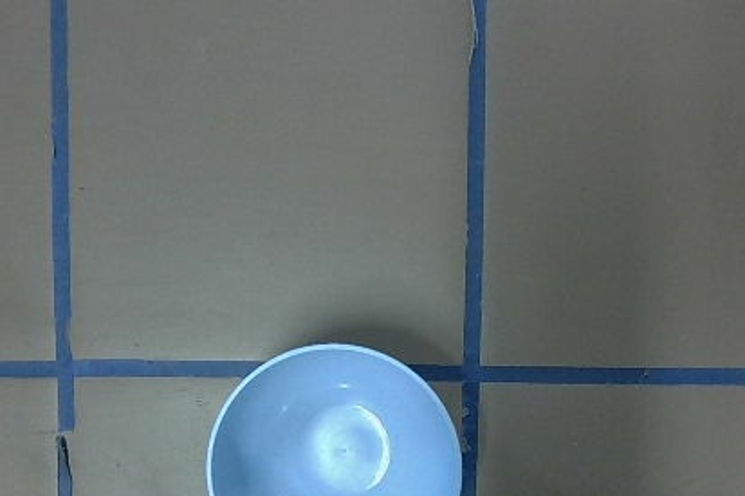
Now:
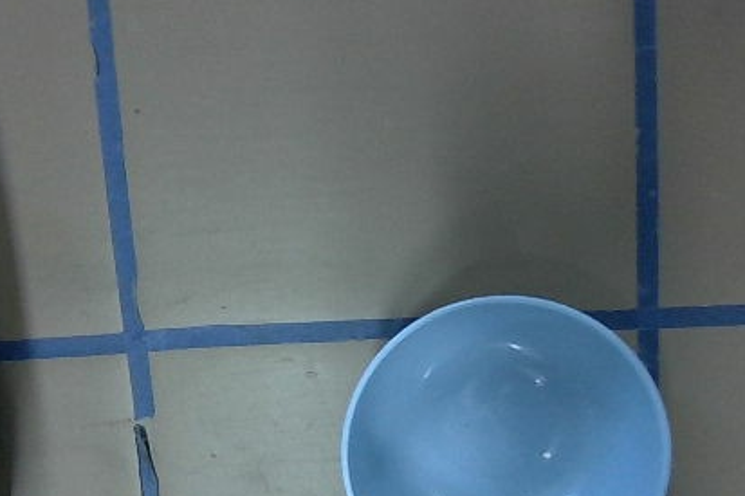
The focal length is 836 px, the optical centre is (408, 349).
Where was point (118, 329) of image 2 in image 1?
[52, 357]
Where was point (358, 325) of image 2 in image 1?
[241, 365]
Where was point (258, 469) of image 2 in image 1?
[154, 478]
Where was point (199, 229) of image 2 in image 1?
[121, 283]
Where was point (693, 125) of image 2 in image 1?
[506, 227]
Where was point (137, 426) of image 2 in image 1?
[60, 437]
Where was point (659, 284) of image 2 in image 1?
[481, 346]
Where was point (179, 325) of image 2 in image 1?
[100, 357]
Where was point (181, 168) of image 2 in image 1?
[111, 235]
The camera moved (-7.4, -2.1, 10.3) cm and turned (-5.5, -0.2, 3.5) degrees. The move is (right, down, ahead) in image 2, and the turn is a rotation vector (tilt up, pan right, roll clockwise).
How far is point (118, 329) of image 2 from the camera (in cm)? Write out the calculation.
Same point in image 1: (52, 357)
Lens distortion: small
Corrected for the turn = (52, 357) rotated by (5.5, 0.2, -3.5) degrees = (53, 298)
Parallax in x = 53 - 118 = -65 px
Pixels from centre = 53 - 408 = -355 px
Depth = (focal length * move right - pixels from centre * move ahead) / parallax = (836 * (-7.4) - (-355) * 10.3) / (-65) = (-6186.4 - (-3656.5)) / (-65) = -2529.9 / (-65) = 38.9 cm
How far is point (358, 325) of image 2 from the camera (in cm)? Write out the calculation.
Same point in image 1: (241, 365)
Lens distortion: small
Corrected for the turn = (241, 365) rotated by (5.5, 0.2, -3.5) degrees = (243, 295)
Parallax in x = 243 - 358 = -115 px
Pixels from centre = 243 - 408 = -165 px
Depth = (focal length * move right - pixels from centre * move ahead) / parallax = (836 * (-7.4) - (-165) * 10.3) / (-115) = (-6186.4 - (-1699.5)) / (-115) = -4486.9 / (-115) = 39.0 cm
